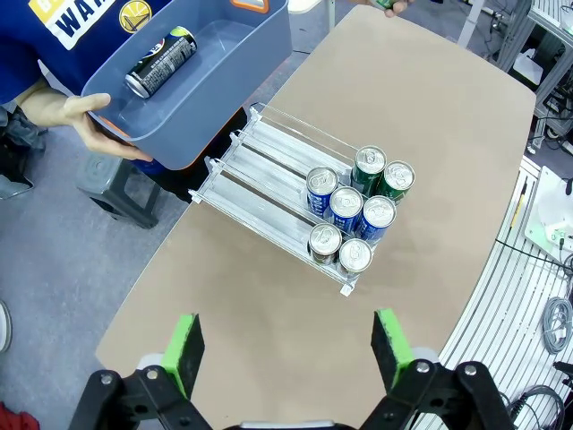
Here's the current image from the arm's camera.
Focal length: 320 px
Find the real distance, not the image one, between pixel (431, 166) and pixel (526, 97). 41.9 cm
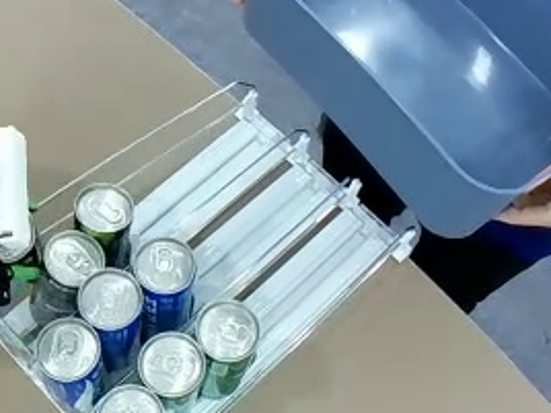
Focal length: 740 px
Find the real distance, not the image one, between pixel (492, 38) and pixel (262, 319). 34.5 cm
